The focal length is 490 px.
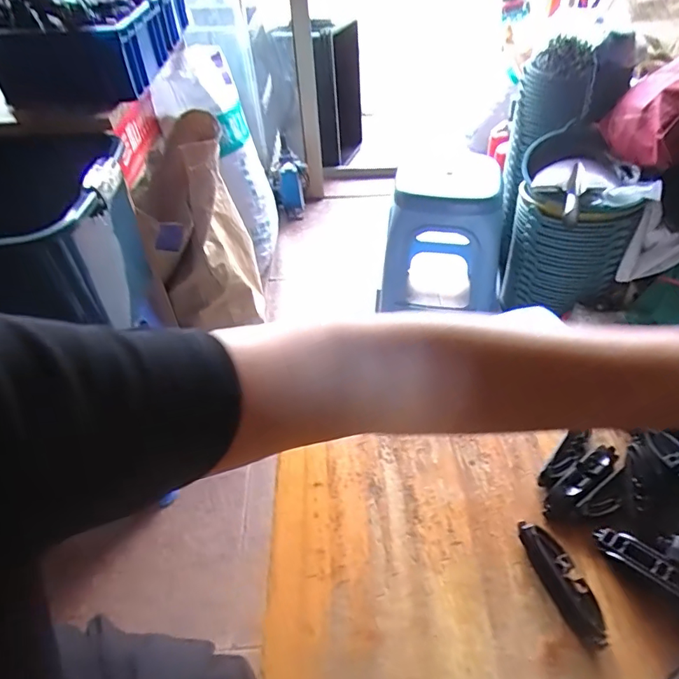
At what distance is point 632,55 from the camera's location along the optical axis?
1218 millimetres

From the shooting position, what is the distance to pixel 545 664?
0.275 m

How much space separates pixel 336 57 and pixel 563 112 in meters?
0.963

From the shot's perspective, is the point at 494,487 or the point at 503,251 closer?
the point at 494,487

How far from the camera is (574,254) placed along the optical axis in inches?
49.58

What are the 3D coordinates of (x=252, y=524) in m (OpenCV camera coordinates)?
(-0.201, 0.432, 1.142)

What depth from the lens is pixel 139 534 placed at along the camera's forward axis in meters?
1.157

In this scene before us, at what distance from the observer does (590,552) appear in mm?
317

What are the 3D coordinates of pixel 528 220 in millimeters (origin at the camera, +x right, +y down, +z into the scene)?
(491, -307, 1242)

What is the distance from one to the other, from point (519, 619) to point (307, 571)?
0.140m

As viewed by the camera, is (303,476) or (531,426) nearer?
(531,426)

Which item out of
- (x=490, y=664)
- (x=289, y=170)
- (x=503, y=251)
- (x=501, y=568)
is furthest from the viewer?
(x=289, y=170)

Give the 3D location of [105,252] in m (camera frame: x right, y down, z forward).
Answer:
(-0.441, -0.164, 0.969)

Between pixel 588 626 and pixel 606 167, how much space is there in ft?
4.104

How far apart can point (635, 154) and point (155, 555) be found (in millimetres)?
1444

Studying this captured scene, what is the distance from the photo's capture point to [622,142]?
3.835 ft

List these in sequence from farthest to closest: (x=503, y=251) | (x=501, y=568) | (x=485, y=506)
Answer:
1. (x=503, y=251)
2. (x=485, y=506)
3. (x=501, y=568)

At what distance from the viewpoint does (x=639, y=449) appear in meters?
0.341

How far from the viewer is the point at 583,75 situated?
1210 mm

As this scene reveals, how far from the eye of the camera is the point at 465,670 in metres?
0.277

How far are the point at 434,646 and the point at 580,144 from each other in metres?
1.303

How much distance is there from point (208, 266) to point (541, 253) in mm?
896

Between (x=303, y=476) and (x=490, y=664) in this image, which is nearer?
(x=490, y=664)
